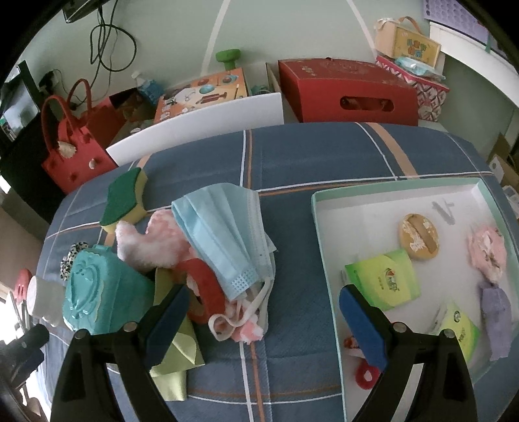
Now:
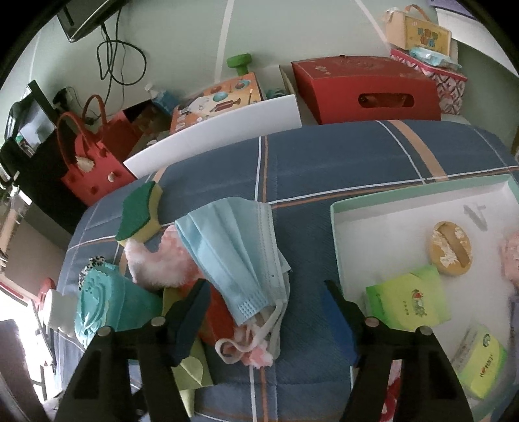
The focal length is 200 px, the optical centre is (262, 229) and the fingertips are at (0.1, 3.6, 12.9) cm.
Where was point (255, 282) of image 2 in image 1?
[247, 259]
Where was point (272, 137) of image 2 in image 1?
[256, 131]
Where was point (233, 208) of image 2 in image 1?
[226, 193]
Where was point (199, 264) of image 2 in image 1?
[193, 243]
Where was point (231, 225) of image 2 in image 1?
[224, 208]
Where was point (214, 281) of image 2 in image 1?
[208, 259]
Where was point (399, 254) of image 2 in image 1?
[373, 239]
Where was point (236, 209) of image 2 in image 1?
[229, 194]
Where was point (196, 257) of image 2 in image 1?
[191, 236]
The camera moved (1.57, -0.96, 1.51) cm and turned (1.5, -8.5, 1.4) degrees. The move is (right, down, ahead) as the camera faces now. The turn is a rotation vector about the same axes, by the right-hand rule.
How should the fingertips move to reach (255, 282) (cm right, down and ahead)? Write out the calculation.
In image 1: (247, 259)
Lens distortion: small
Corrected for the turn = (247, 259) rotated by (-1.5, 8.5, -1.4) degrees = (278, 264)
Parallax in x = 278 - 255 = 23 px
Pixels from centre = 278 - 262 = 16 px
Depth = (focal length * move right - pixels from centre * move ahead) / parallax = (200 * 1.57 - 16 * 1.51) / 23 = (314 - 24.16) / 23 = 289.84 / 23 = 12.6 cm
Right of the camera = (x - centre x) * depth / focal length = (255 - 262) * 12.6 / 200 = -0.4 cm
Down from the camera = (y - centre y) * depth / focal length = (282 - 229) * 12.6 / 200 = 3.3 cm
From the fingertips = (right, down, depth) - fingertips = (-0.4, 3.3, 12.6) - (0.1, 3.6, 12.9) = (-0.5, -0.3, -0.3) cm
Would closing now pinch that exact spot? yes
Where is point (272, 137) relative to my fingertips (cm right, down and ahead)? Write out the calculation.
In image 1: (256, 131)
Lens distortion: too large to triangulate
Estimated depth: about 28.5 cm
Right of the camera: about 1.5 cm
Down from the camera: about -14.2 cm
From the fingertips = (right, down, depth) - fingertips = (1.5, -14.2, 28.5) - (0.1, 3.6, 12.9) = (1.4, -17.8, 15.6) cm
Would closing now pinch that exact spot? no
